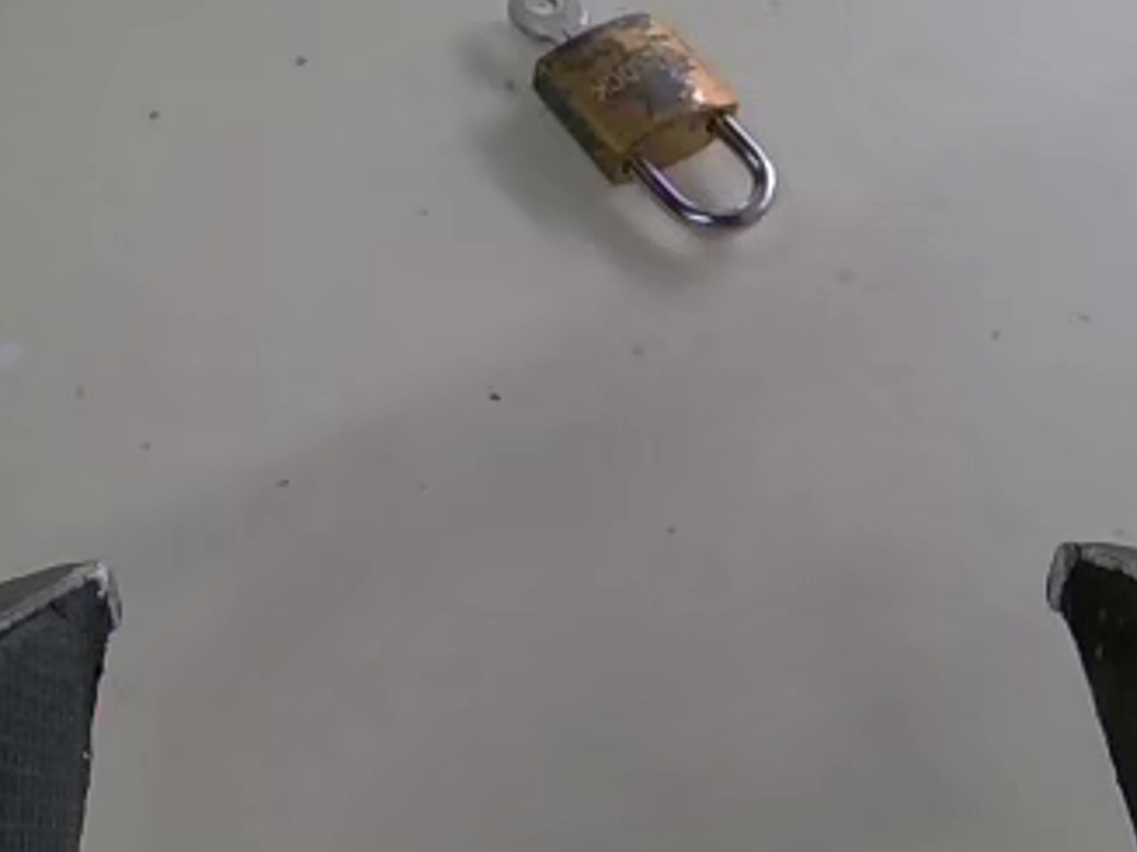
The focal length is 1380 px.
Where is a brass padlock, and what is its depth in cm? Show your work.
Position in the image: (641, 102)
Edges: (589, 153), (690, 52)
Span in the image = √((690 − 589)² + (153 − 52)²) = 143 px
Real span ≈ 2.3 cm
Distance from the camera = focal length × real span / span in the image = 1380 × 2.3 / 143 = 22.2 cm
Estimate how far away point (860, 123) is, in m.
0.216
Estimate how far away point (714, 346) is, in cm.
19.5
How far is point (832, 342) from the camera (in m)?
0.195
